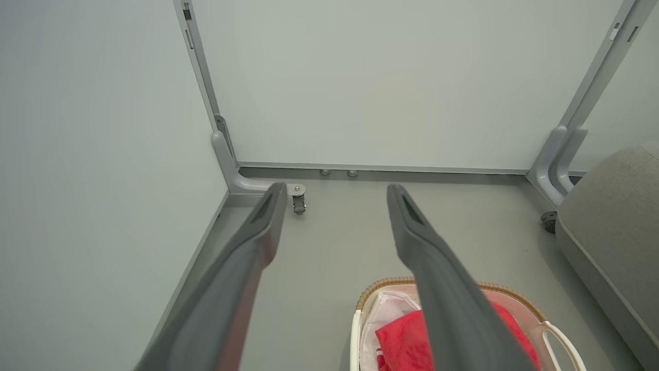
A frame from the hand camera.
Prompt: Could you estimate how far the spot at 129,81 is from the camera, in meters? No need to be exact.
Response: 0.34 m

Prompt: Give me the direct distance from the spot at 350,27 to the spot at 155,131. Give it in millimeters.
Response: 443 mm

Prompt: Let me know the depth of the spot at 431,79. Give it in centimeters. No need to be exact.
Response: 62 cm

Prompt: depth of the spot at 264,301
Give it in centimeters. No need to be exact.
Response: 54 cm

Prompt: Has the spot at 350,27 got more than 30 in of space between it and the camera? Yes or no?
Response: No

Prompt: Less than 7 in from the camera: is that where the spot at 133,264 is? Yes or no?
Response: No

